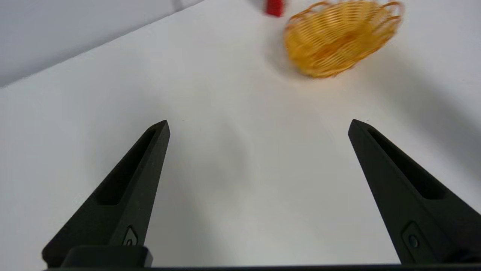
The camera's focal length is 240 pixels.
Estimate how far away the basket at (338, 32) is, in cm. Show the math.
Actual size ≈ 14.8 cm
Edge pixels: (284, 41), (391, 37)
Apparent size = √((391 − 284)² + (41 − 37)²) = 107 px
Distance from the camera = focal length × actual size / apparent size = 240 × 14.8 / 107 = 33.2 cm
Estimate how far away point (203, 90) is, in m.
0.367
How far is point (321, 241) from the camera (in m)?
0.267
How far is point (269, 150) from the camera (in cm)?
31.8
